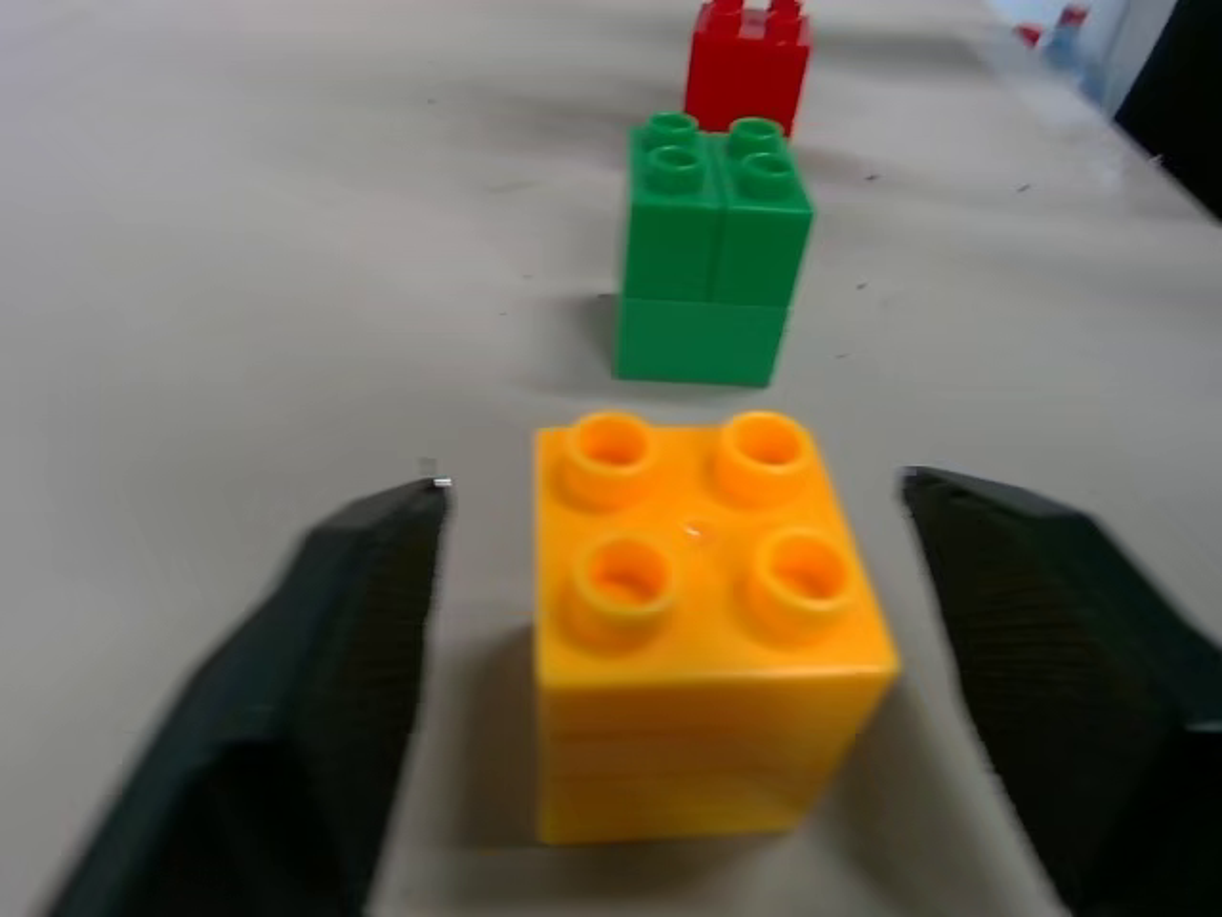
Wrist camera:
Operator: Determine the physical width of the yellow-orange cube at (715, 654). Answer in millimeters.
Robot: 33
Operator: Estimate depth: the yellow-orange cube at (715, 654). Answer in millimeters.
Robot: 68
